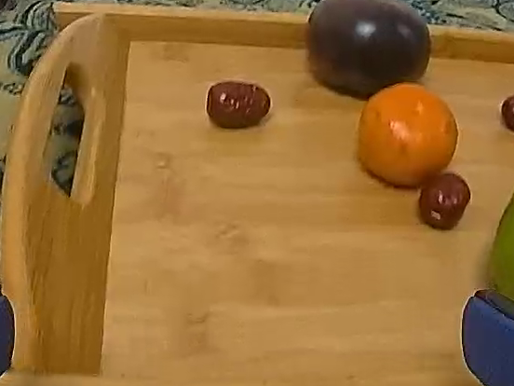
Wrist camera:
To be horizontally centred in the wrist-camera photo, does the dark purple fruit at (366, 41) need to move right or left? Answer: left
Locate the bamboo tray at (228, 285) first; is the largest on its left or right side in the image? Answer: right
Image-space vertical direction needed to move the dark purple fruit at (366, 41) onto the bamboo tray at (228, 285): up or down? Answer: down
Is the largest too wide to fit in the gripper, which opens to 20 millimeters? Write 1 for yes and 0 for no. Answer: 1
